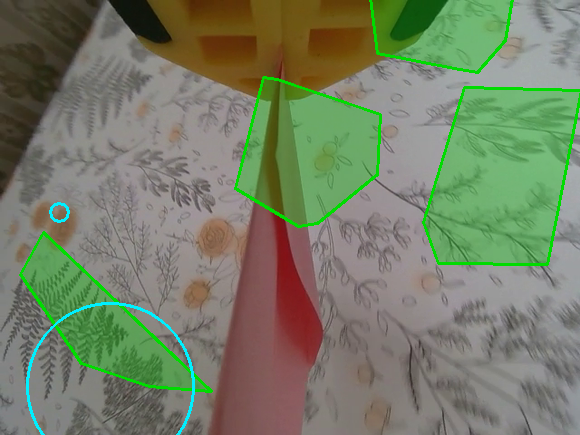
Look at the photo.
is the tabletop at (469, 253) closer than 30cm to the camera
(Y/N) Y
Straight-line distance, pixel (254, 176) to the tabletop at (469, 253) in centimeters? 14.0cm
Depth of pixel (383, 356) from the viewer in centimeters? 17.2cm
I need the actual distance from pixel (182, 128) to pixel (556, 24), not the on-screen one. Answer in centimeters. 25.2cm
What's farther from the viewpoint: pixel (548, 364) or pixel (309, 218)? pixel (309, 218)
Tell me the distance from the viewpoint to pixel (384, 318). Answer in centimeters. 17.7cm
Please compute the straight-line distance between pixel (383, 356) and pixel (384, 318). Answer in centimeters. 1.8cm
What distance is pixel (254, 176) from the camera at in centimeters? 24.2cm
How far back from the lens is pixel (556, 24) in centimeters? 18.4cm
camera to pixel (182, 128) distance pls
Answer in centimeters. 29.0cm
